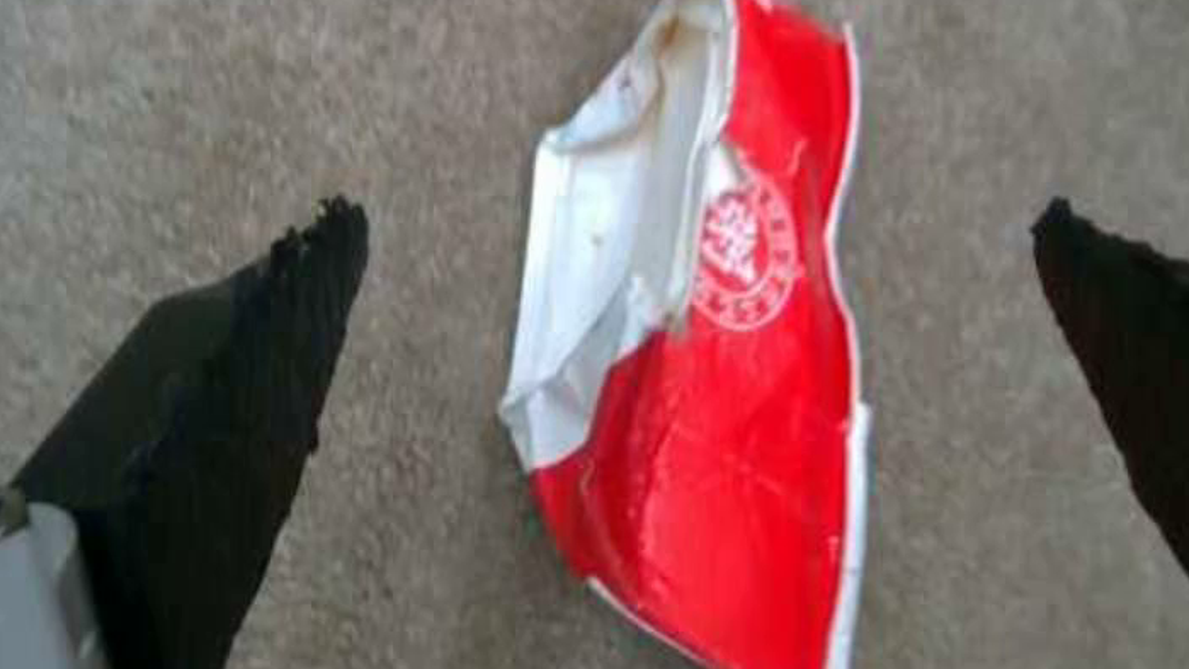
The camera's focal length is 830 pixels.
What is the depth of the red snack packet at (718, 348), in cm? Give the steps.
Physical size ≈ 9.5 cm
Edges: (514, 340), (857, 354)
Size in the image = √((857 − 514)² + (354 − 340)²) = 343 px
Distance = focal length × physical size / size in the image = 830 × 9.5 / 343 = 23.0 cm
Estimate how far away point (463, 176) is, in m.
0.241
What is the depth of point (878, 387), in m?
0.257
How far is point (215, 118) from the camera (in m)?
0.225
